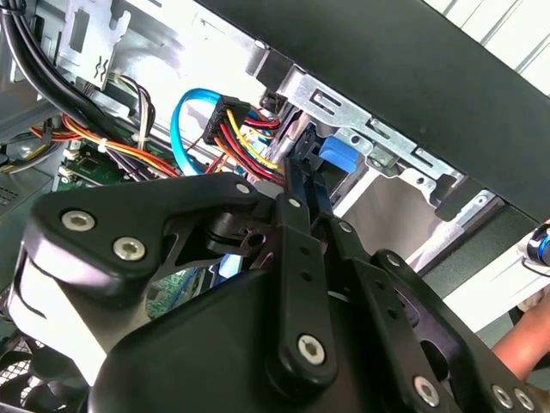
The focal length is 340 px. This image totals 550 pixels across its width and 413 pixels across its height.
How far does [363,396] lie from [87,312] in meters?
0.057

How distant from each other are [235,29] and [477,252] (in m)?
0.135

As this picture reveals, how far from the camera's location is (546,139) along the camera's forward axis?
0.121 meters

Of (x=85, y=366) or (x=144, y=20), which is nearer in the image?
(x=85, y=366)

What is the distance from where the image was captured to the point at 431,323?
10.0cm

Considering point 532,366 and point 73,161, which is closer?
point 73,161

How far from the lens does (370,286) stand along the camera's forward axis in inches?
3.62

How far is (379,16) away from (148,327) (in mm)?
107

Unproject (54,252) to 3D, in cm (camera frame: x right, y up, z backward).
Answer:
(-4.2, -0.9, -6.4)

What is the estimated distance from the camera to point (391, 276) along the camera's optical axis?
0.366ft

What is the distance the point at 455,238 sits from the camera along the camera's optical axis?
0.497ft

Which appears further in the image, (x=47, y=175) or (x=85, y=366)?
(x=47, y=175)

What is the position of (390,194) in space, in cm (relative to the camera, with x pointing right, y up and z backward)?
(8.7, 0.8, -25.4)

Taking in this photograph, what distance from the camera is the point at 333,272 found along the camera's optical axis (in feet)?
0.365

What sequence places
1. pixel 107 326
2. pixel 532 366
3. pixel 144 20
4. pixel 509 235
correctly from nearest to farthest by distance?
pixel 107 326 → pixel 509 235 → pixel 144 20 → pixel 532 366

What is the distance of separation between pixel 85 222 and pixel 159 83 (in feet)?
0.836

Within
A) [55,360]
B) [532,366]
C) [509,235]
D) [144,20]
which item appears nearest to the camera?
[509,235]

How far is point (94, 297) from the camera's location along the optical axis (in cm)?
6.7

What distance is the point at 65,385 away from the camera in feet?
1.053

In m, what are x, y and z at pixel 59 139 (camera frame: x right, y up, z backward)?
(-0.173, 0.052, -0.272)

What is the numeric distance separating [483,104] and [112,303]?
0.127 metres

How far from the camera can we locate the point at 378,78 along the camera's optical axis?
0.374ft

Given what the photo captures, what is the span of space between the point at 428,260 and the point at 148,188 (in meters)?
0.131
